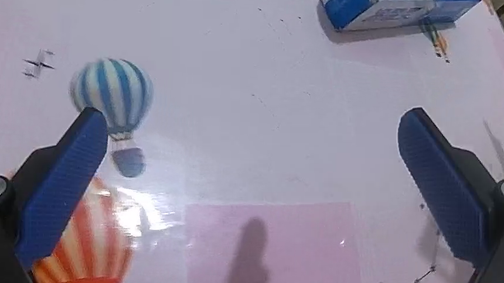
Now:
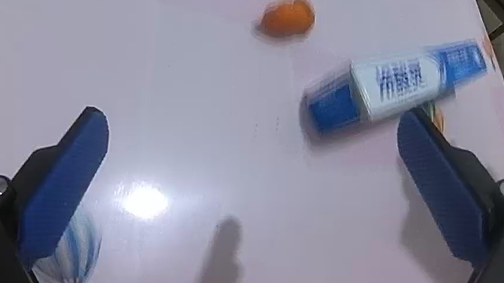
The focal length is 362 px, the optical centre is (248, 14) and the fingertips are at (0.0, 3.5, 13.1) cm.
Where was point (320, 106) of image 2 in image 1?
[335, 0]
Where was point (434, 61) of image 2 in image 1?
out of view
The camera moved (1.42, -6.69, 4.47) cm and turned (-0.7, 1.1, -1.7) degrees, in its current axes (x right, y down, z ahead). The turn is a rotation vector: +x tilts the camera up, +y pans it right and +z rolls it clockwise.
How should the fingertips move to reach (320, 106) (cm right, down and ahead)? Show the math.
Match in image 1: (335, 0)
Lens distortion: small
Corrected for the turn = (335, 0) rotated by (0.7, -1.1, 1.7) degrees = (328, -2)
Disparity in y = -2 - 106 = -108 px
Pixels from centre = -2 - 14 = -16 px
Depth = (focal length · move down - pixels from centre · move ahead) / disparity = (362 · (-6.69) - (-16) · 4.47) / (-108) = (-2421.78 - (-71.52)) / (-108) = -2350.26 / (-108) = 21.8 cm
Right of the camera ≈ 4.5 cm
Down from the camera ≈ 5.8 cm
Offset = (right, down, depth) - fingertips = (4.5, 5.8, 21.8) - (0.0, 3.5, 13.1) = (4.5, 2.3, 8.7) cm
Between the fingers? no
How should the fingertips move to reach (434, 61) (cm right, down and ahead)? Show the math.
Match in image 1: out of view, so can't triangulate
Estimated depth ≈ 25.2 cm
Right of the camera ≈ 14.4 cm
Down from the camera ≈ 3.7 cm
Offset = (right, down, depth) - fingertips = (14.4, 3.7, 25.2) - (0.0, 3.5, 13.1) = (14.4, 0.2, 12.1) cm
Between the fingers? no
